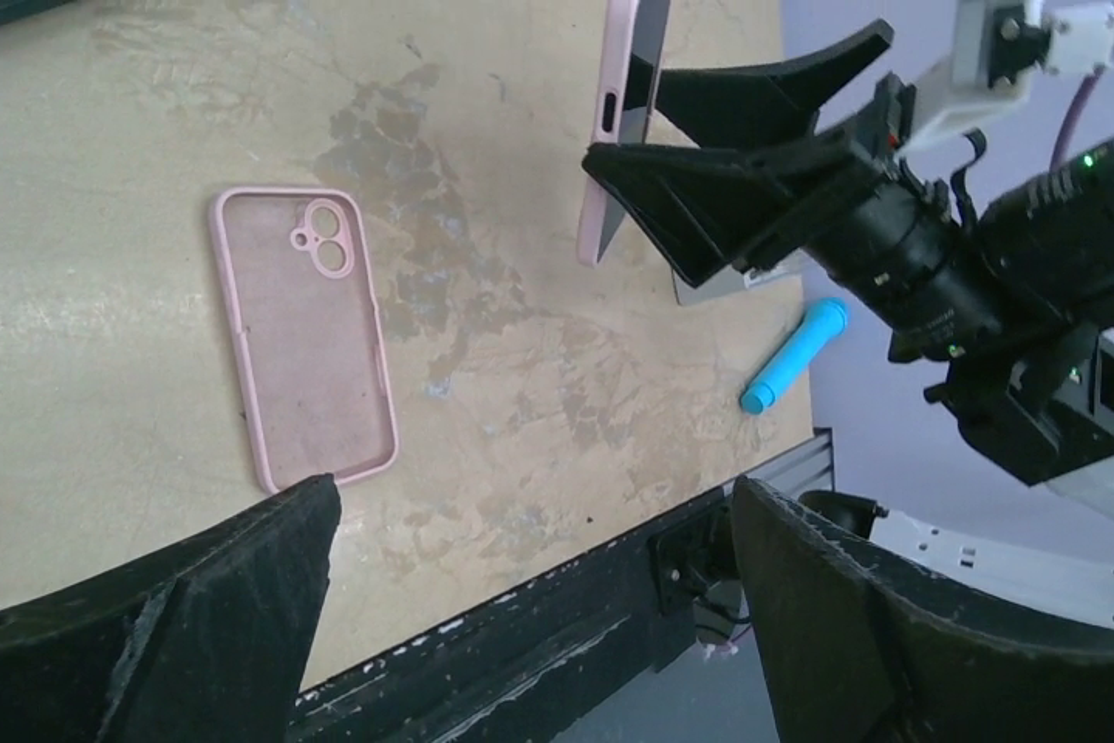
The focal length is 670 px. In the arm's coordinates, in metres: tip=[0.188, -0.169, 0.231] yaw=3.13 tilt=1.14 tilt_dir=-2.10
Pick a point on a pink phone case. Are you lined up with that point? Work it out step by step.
Pink phone case: pixel (611, 50)
Going straight down, the gripper lands at: (185, 450)
Error right in the image: about 0.106 m
Error up in the image: about 0.171 m
Image right, in the arm's axes = (cos(yaw), sin(yaw)) = (cos(3.13), sin(3.13)) = (-1.000, 0.012)
Image up, in the arm's axes = (-sin(yaw), cos(yaw)) = (-0.012, -1.000)
Move = error right * image right + error up * image up = 0.106 * (-1.000, 0.012) + 0.171 * (-0.012, -1.000) = (-0.108, -0.170) m
New position = tip + move = (0.188, -0.169) + (-0.108, -0.170) = (0.080, -0.339) m
Length of the move = sqrt((-0.108)^2 + (-0.170)^2) = 0.201 m
Lined up (within 0.02 m)? 0.201 >= 0.02, so no
